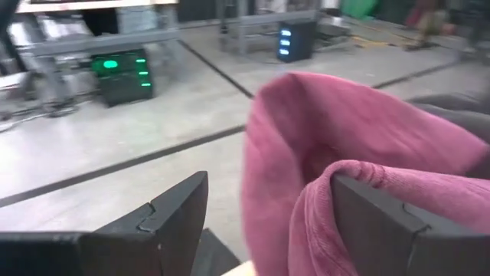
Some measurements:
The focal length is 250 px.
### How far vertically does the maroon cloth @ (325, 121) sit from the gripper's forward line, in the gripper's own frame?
Up 0.005 metres

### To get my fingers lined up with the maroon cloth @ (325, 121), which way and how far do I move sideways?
Right 0.049 metres

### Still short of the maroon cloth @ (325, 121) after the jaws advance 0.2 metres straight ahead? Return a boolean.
False

